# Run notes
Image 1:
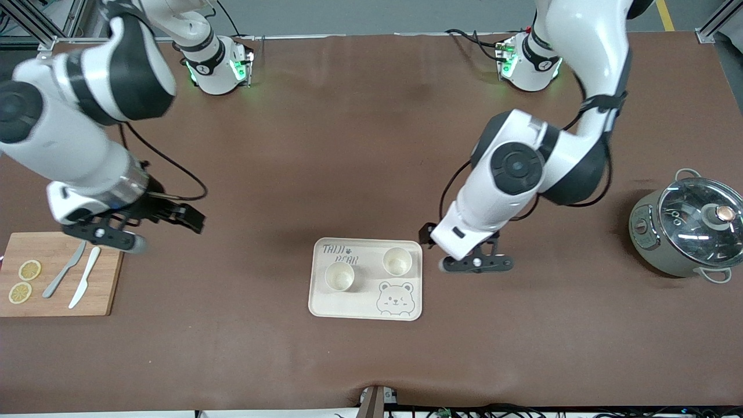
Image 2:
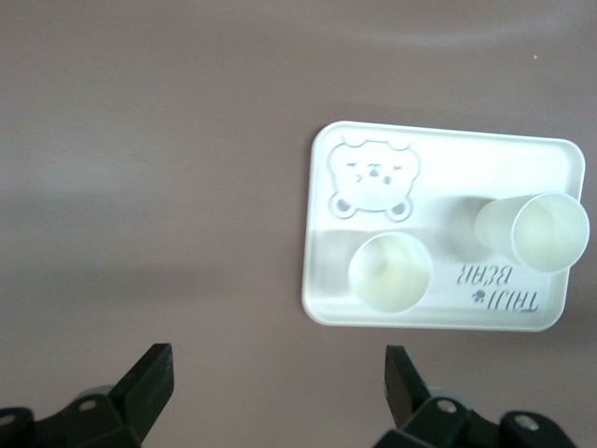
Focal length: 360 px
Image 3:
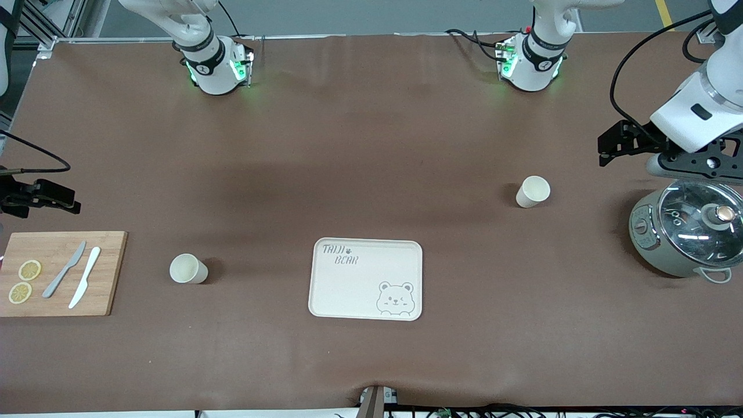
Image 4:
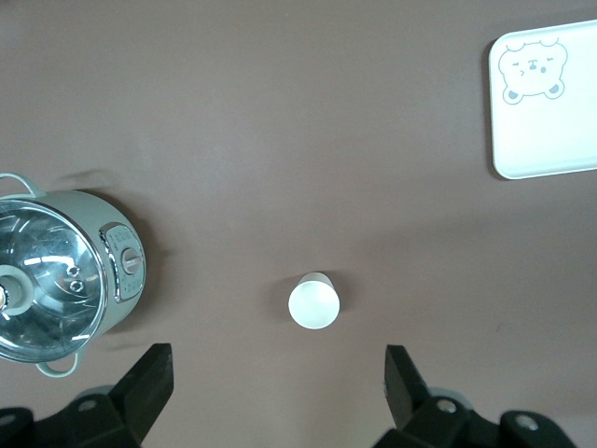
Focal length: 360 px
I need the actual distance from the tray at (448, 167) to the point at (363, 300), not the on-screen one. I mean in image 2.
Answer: 0.18 m
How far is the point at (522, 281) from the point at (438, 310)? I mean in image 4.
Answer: 0.15 m
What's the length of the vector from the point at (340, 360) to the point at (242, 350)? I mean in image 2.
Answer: 0.11 m
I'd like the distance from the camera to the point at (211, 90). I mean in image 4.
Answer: 0.58 m
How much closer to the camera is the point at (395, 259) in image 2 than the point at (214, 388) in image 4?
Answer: 0.26 m
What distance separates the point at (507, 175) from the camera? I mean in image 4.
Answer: 0.57 m
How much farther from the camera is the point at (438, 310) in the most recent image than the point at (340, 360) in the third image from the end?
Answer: 0.20 m
